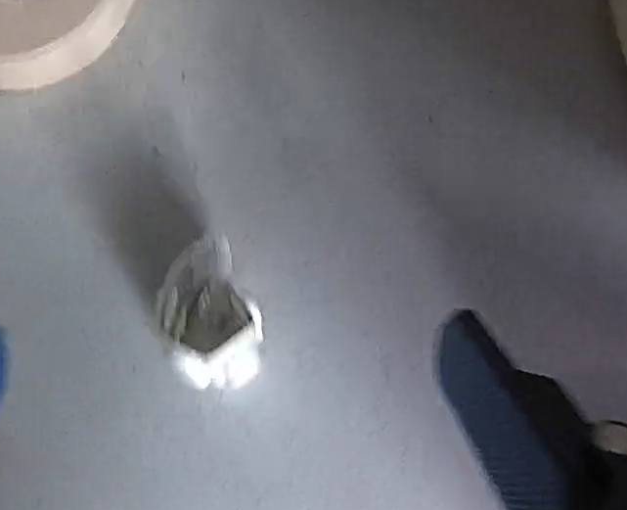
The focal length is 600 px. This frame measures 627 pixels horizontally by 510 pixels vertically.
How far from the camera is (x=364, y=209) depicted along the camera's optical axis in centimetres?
18.6

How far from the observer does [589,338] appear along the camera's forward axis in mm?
176

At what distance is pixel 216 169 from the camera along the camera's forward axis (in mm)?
188

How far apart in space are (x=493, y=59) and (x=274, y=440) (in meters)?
0.15

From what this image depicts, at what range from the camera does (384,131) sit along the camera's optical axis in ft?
0.64

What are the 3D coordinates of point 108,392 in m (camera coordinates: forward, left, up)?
(0.162, 0.057, -0.041)

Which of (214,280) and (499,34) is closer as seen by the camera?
(214,280)

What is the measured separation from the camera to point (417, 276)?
180mm

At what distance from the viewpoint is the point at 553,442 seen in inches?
3.07

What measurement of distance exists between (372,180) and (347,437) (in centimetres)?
7.9

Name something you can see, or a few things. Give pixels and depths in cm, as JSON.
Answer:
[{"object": "crumpled wrapper", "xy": [205, 321], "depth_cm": 13.2}]

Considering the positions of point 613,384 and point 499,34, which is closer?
point 613,384

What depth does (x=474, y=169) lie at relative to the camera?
0.19 meters

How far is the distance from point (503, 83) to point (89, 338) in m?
0.16

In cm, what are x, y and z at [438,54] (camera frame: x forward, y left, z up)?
(20.9, -4.7, 7.1)

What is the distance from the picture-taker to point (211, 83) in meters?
0.20

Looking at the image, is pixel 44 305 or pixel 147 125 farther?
pixel 147 125

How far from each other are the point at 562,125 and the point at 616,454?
0.15 m
